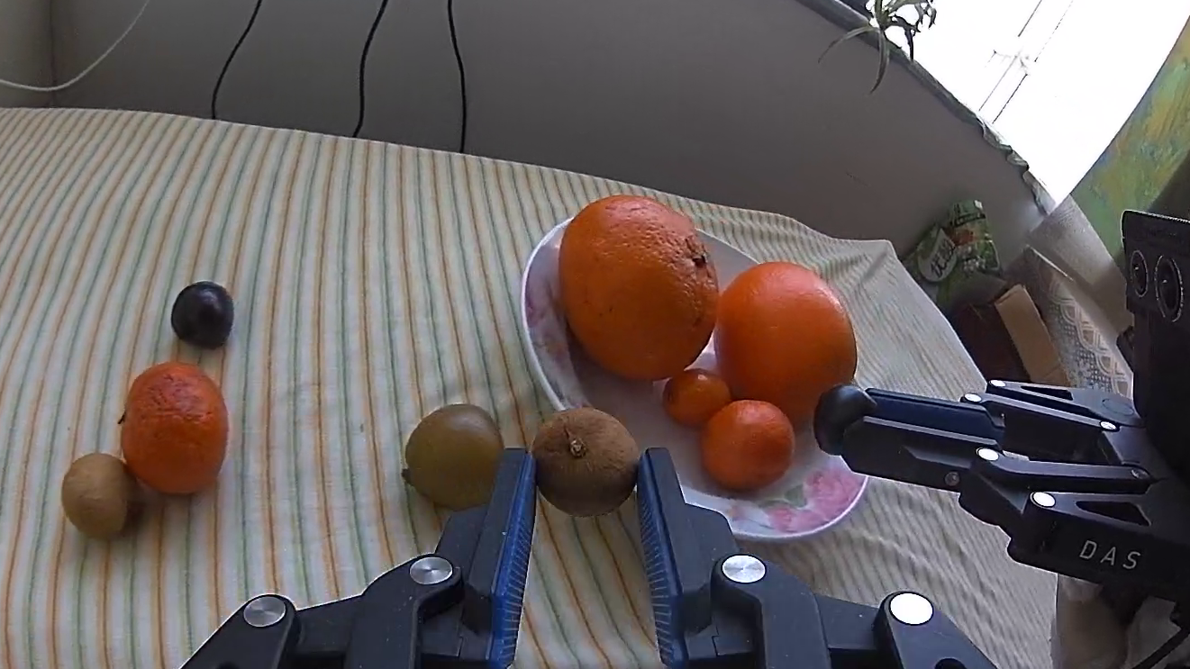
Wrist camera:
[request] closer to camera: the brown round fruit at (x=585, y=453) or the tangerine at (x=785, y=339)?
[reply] The brown round fruit is the nearer one.
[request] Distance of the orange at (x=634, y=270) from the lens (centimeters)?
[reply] The orange at (x=634, y=270) sits about 18.7 cm away.
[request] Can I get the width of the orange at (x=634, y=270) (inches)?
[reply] Maybe 2.3 in.
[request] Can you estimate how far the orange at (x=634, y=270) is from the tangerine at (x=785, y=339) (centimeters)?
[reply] Just about 7.3 cm.
